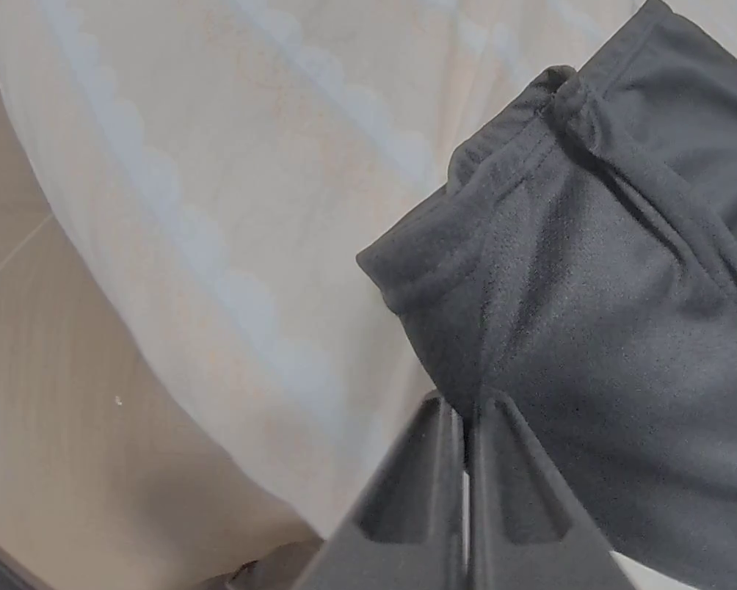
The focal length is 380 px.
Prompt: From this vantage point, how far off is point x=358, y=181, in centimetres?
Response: approx. 13.1 cm

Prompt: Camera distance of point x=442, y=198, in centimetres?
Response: approx. 12.4 cm

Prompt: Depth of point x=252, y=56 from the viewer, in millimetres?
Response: approx. 138 mm

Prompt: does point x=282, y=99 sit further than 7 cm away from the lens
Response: yes

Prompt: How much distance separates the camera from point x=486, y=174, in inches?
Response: approx. 4.7 in

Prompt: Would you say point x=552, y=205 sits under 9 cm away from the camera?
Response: no

